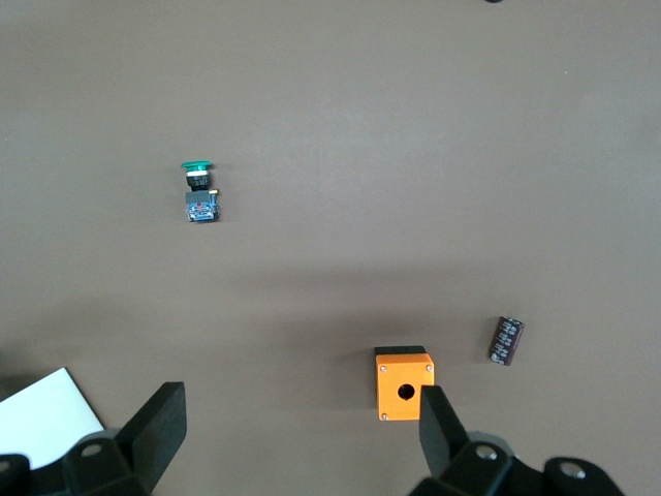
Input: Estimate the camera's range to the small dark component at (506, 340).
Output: 54.6 centimeters, roughly.
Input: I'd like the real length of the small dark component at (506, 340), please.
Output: Around 6.4 centimeters long.
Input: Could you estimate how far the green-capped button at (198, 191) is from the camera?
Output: The camera is 52.5 centimeters from the green-capped button at (198, 191).
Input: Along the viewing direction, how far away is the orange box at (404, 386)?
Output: The orange box at (404, 386) sits about 52.9 centimeters away.
